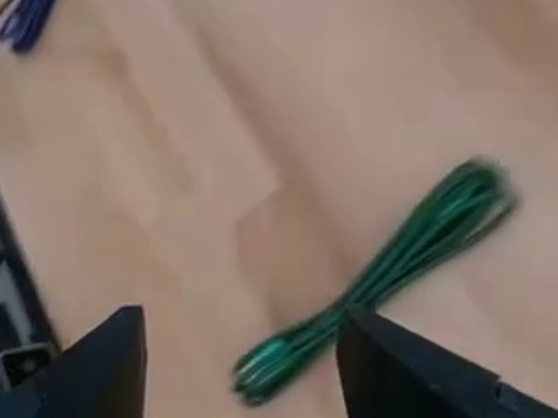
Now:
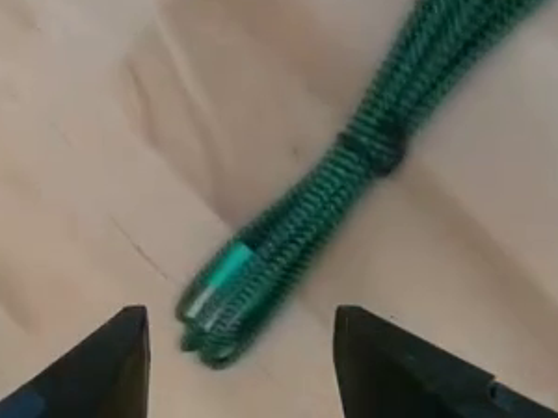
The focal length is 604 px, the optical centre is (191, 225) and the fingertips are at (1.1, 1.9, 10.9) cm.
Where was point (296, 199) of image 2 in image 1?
[312, 322]
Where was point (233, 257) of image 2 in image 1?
[272, 344]
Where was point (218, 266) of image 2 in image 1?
[262, 348]
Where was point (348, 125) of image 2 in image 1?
[344, 292]
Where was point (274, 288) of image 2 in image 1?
[292, 366]
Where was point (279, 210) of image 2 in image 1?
[302, 326]
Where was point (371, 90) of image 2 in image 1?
[358, 277]
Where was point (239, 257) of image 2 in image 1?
[276, 344]
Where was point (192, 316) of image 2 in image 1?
[240, 374]
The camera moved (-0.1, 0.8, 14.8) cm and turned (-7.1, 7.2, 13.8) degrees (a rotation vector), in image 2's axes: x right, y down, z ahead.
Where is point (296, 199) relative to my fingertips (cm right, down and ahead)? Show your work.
In image 1: (312, 322)
Lens distortion: small
Without the rotation = (312, 322) rotated by (7.1, -7.2, -13.8) degrees = (245, 224)
Shift in x = 245 − 296 = -51 px
Pixels from centre = 245 − 191 = 54 px
Depth = (focal length × move right − pixels from centre × move ahead) / shift = (604 × (-0.1) − 54 × 14.8) / (-51) = (-60.4 − 799.2) / (-51) = -859.6 / (-51) = 16.9 cm
Right of the camera = (x − centre x) × depth / focal length = (296 − 191) × 16.9 / 604 = 2.9 cm
Down from the camera = (y − centre y) × depth / focal length = (199 − 225) × 16.9 / 604 = -0.7 cm
Offset = (right, down, depth) − fingertips = (2.9, -0.7, 16.9) − (1.1, 1.9, 10.9) = (1.8, -2.6, 6.0) cm
Would the fingertips close on that exact spot? no
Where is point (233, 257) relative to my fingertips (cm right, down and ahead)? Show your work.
In image 1: (272, 344)
Lens distortion: small
Without the rotation = (272, 344) rotated by (7.1, -7.2, -13.8) degrees = (212, 254)
Shift in x = 212 − 233 = -21 px
Pixels from centre = 212 − 191 = 21 px
Depth = (focal length × move right − pixels from centre × move ahead) / shift = (604 × (-0.1) − 21 × 14.8) / (-21) = (-60.4 − 310.8) / (-21) = -371.2 / (-21) = 17.7 cm
Right of the camera = (x − centre x) × depth / focal length = (233 − 191) × 17.7 / 604 = 1.2 cm
Down from the camera = (y − centre y) × depth / focal length = (257 − 225) × 17.7 / 604 = 0.9 cm
Offset = (right, down, depth) − fingertips = (1.2, 0.9, 17.7) − (1.1, 1.9, 10.9) = (0.1, -1.0, 6.8) cm
Would the fingertips close on that exact spot? no
